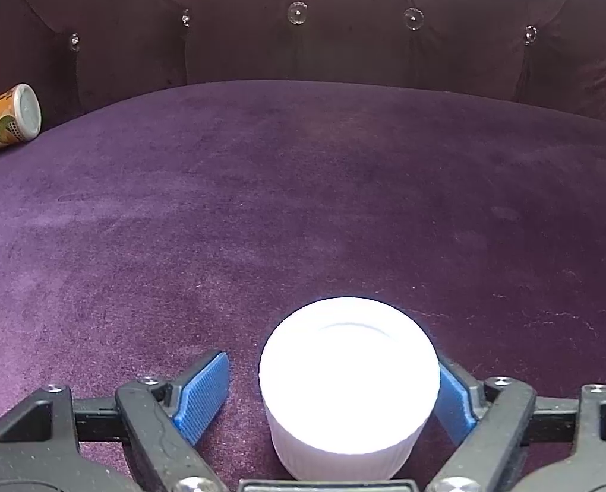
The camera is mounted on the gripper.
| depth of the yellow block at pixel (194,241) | not in the image |
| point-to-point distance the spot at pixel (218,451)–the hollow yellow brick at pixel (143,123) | no hollow yellow brick in this image |
| purple velvet sofa seat pixel | (384,202) |
| the spot at pixel (571,346) camera depth | 153 mm |
